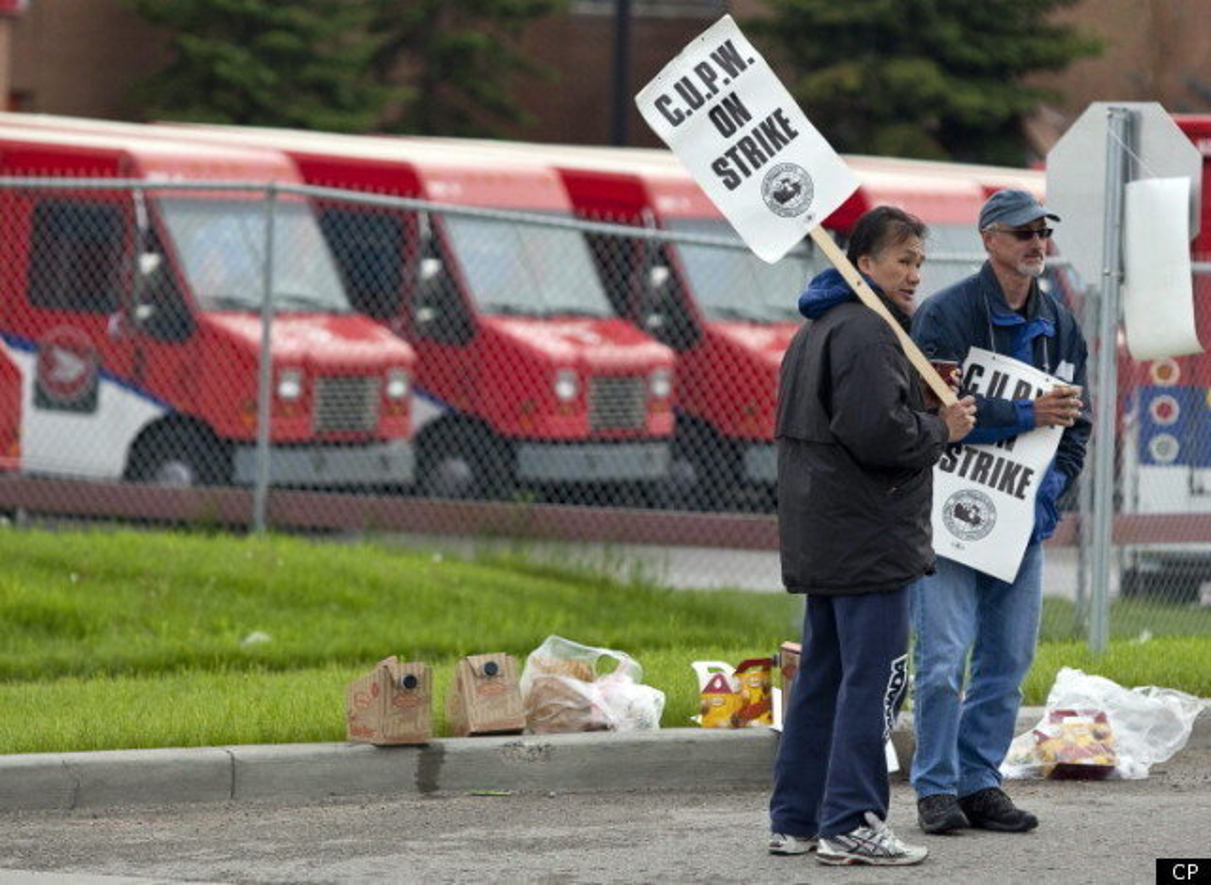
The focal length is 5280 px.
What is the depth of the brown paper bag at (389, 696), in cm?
1751.6
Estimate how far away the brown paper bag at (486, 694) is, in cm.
1810.9
